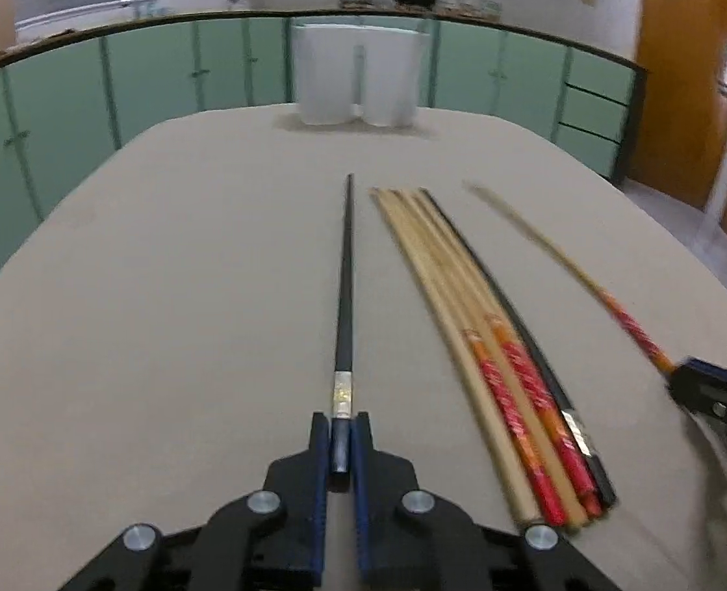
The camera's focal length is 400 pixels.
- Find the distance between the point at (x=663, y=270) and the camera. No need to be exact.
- about 24 cm
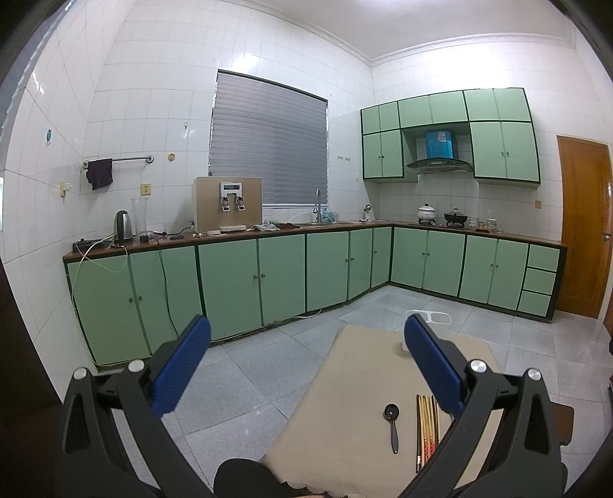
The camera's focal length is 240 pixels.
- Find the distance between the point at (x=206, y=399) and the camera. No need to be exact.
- about 99 cm
